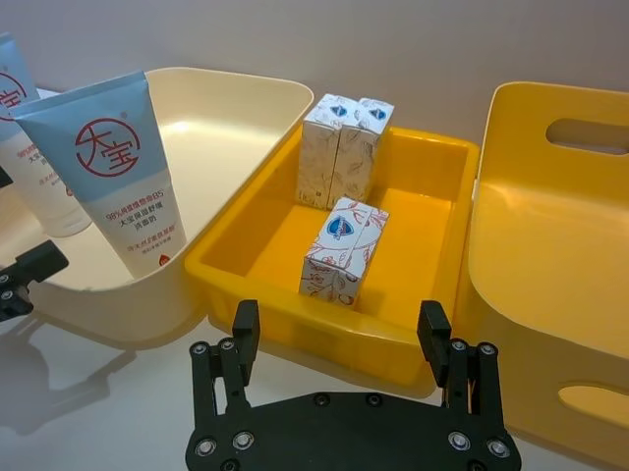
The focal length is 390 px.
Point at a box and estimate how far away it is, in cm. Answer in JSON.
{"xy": [337, 259], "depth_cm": 22.0}
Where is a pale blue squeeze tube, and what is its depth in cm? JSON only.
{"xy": [96, 132], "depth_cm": 23.5}
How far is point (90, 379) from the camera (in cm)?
28.1
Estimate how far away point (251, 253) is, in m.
0.343
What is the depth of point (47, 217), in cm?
36.8
